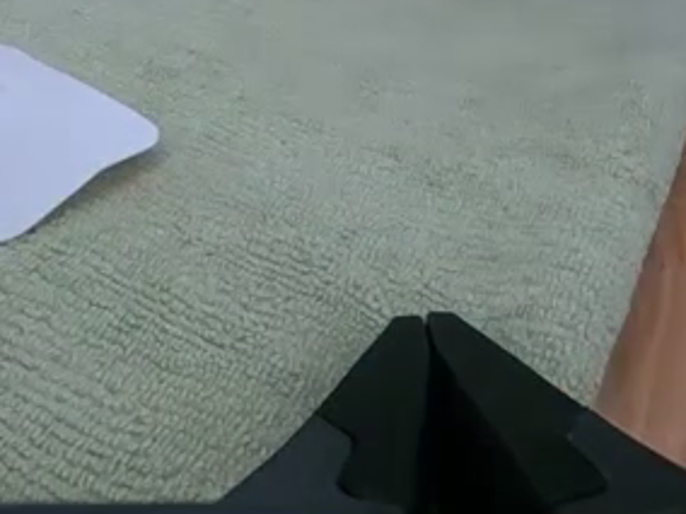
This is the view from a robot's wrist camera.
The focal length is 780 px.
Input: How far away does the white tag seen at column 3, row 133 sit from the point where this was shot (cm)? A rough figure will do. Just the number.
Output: 14
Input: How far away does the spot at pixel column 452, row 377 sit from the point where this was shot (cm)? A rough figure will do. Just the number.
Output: 9
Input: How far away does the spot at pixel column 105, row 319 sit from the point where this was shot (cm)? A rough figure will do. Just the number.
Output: 11
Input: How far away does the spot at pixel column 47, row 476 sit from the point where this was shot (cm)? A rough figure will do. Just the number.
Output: 10
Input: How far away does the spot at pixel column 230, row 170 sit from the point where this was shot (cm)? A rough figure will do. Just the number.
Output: 14
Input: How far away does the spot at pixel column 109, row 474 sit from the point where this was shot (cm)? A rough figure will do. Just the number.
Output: 10
